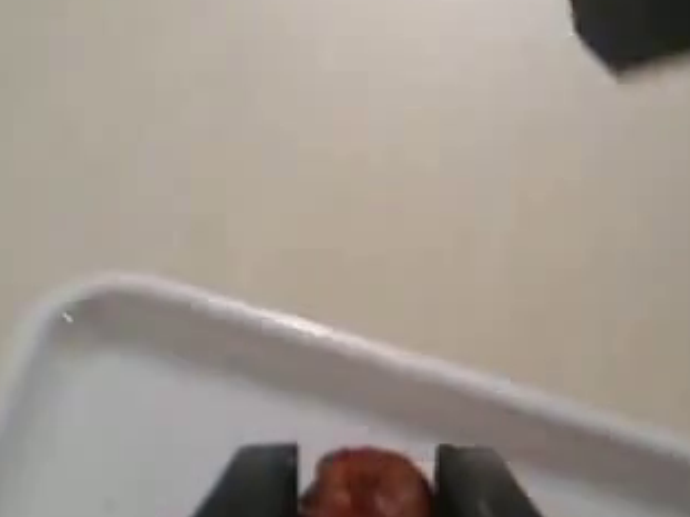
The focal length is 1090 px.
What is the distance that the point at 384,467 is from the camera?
11.6 centimetres

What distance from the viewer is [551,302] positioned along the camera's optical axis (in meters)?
0.36

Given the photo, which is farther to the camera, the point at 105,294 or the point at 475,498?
the point at 105,294

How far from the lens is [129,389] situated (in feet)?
1.07

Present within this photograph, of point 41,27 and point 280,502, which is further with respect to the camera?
point 41,27

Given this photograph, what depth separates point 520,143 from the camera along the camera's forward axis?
381mm

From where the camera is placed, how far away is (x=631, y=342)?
0.35 meters

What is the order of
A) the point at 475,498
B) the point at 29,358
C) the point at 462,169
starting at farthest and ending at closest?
the point at 462,169
the point at 29,358
the point at 475,498

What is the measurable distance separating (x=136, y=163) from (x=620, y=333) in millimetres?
168

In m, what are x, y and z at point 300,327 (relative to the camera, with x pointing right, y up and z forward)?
(-0.014, -0.021, 0.340)

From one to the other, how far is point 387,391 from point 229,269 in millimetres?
63

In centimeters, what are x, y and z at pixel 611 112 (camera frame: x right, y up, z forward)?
(9.6, 5.3, 39.1)

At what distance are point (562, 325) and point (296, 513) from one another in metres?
0.26

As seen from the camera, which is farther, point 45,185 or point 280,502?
point 45,185

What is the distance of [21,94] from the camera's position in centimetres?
36.3

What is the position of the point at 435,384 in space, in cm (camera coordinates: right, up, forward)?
(2.8, -3.9, 33.5)

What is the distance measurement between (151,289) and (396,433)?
0.09m

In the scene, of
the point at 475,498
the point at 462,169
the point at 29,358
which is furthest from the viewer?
the point at 462,169

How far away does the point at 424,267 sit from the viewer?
35.7 centimetres

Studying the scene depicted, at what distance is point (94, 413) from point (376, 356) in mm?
86

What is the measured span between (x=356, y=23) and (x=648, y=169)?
0.12m

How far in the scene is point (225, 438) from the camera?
12.72 inches

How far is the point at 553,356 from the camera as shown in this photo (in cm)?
34.9
